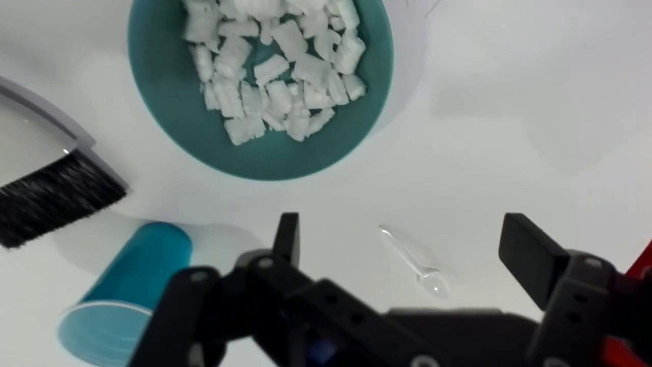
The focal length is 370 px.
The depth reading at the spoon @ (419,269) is 455 mm.
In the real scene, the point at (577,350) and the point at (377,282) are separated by 402 mm, point to point.
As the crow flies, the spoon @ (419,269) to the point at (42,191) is 401 mm.
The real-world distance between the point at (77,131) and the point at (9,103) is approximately 49 mm.
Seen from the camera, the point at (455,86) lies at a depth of 331 mm.
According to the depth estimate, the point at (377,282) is 464 mm from the camera.
